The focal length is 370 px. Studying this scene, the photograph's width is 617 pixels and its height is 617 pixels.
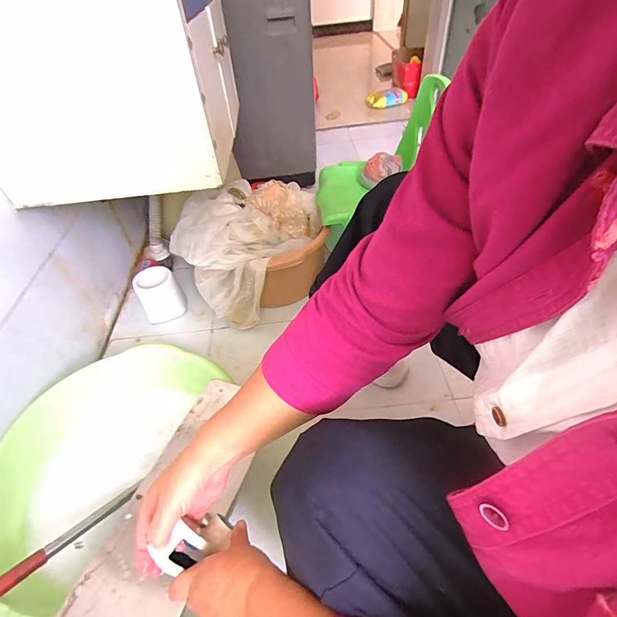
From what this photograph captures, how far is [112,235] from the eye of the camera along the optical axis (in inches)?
44.68

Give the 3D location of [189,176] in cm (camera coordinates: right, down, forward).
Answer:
(-24.2, -26.9, 74.3)

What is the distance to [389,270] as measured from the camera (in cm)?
29.0

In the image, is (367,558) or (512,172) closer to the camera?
(512,172)

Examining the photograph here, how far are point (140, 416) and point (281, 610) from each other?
0.56 metres

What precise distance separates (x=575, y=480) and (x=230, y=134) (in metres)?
1.01

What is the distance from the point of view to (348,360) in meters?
0.34

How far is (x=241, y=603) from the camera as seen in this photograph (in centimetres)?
34.2

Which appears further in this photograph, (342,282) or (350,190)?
(350,190)

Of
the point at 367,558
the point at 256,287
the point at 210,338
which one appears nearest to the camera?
the point at 367,558

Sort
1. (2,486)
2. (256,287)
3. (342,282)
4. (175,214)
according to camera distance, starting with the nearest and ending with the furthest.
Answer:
(342,282) → (2,486) → (256,287) → (175,214)

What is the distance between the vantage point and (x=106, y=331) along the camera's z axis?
1.03 m

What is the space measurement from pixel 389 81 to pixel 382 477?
279.5cm

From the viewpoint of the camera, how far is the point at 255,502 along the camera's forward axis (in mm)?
715

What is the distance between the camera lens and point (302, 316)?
0.37m

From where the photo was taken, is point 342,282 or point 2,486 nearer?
point 342,282

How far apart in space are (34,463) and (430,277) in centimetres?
77.6

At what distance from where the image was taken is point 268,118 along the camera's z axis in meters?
1.27

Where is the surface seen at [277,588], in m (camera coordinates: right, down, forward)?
(-0.028, 0.251, 0.326)

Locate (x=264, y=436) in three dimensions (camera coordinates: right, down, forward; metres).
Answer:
(-0.048, 0.141, 0.401)

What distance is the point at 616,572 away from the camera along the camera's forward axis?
0.493 ft

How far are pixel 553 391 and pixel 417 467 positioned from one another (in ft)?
0.41

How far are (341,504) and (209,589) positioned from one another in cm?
21.4
